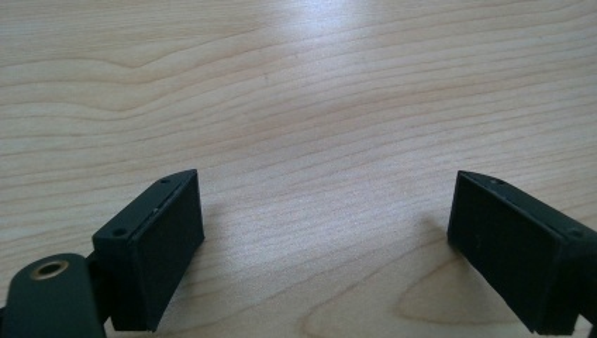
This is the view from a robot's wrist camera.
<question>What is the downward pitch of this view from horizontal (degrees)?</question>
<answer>About 62 deg</answer>
